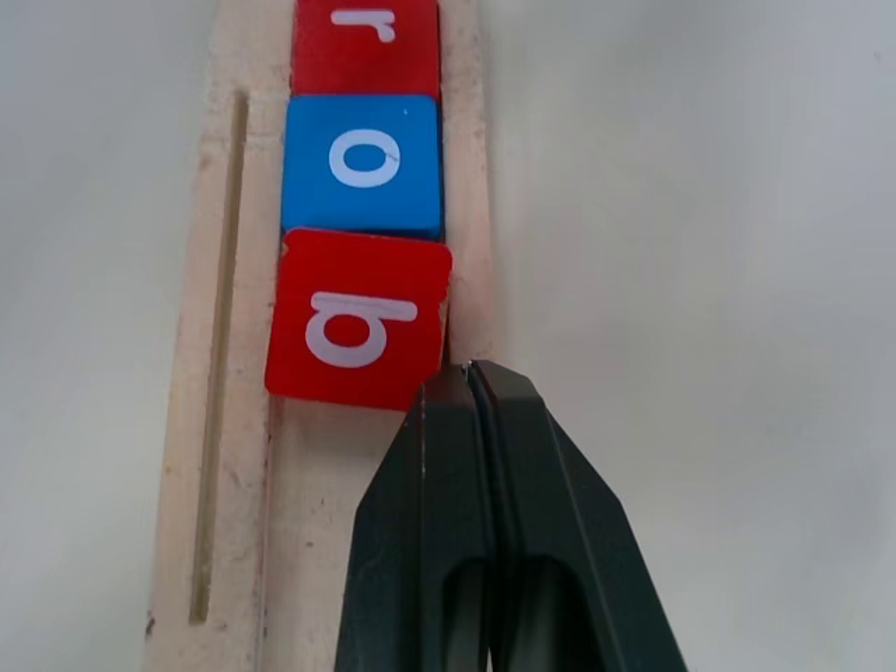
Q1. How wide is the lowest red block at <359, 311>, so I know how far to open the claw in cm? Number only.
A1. 3.1

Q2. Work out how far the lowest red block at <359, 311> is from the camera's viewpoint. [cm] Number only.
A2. 10.0

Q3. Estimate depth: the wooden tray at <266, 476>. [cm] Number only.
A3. 10.2

